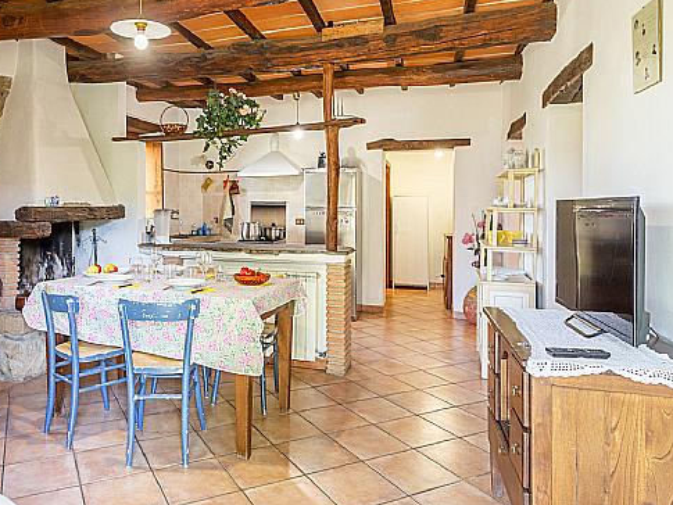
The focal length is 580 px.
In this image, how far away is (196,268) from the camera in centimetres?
386

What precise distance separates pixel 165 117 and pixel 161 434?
578 cm

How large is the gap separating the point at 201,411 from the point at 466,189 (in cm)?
518

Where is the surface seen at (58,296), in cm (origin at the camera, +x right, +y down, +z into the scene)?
(-159, 25, 323)

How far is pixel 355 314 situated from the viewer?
7518mm

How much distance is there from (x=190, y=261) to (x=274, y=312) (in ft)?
3.36

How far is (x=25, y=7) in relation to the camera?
13.8 feet

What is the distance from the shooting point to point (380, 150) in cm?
778

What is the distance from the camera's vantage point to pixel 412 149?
7670mm

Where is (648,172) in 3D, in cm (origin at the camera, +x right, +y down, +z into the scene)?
(138, -36, 273)

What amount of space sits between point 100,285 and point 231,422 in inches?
47.6

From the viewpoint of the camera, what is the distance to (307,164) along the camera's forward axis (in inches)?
313

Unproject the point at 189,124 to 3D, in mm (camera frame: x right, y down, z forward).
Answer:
(-2227, -1944, 8585)

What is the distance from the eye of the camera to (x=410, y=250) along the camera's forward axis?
10059 mm

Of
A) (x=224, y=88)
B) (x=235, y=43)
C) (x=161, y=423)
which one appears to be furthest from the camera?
(x=224, y=88)

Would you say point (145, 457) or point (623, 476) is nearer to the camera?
point (623, 476)

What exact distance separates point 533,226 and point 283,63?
106 inches

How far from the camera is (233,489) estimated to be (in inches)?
113

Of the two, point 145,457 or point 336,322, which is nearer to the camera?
point 145,457

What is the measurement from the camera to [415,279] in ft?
33.0

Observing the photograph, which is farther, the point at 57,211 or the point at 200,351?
the point at 57,211

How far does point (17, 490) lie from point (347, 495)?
1598 mm

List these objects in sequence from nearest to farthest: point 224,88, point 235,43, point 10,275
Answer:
point 10,275 < point 235,43 < point 224,88
